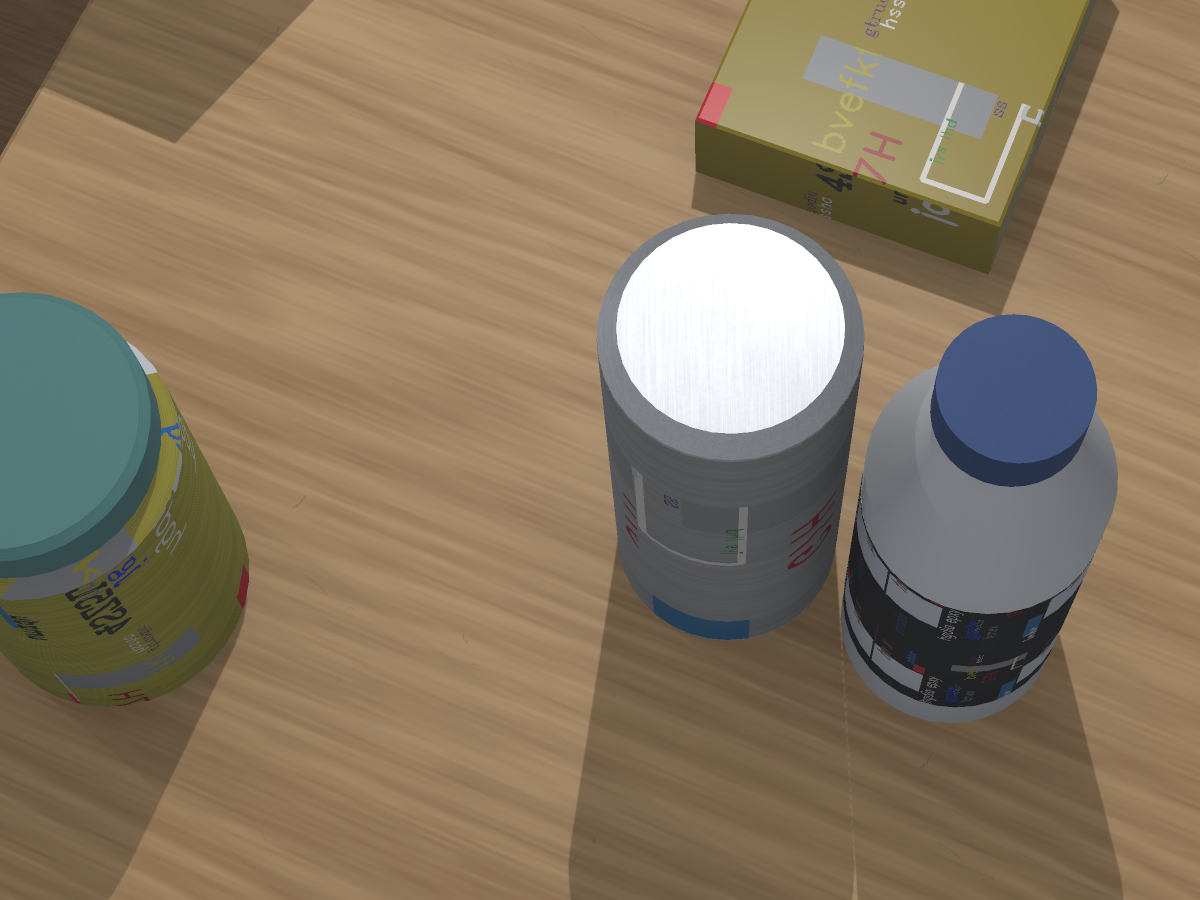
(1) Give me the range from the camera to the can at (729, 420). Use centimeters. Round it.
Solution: 50 cm
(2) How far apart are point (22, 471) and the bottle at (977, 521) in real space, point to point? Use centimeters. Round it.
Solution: 19 cm
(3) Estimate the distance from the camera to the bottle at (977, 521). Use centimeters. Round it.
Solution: 50 cm
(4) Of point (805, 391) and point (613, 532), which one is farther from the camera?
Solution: point (613, 532)
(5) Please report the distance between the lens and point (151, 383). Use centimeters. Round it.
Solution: 55 cm
